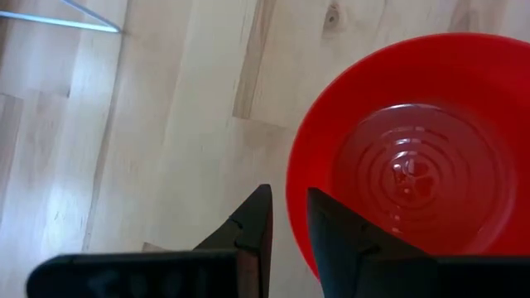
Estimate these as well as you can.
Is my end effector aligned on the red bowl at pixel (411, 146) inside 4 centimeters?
Nope
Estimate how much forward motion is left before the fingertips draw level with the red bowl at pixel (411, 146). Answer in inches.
1.4
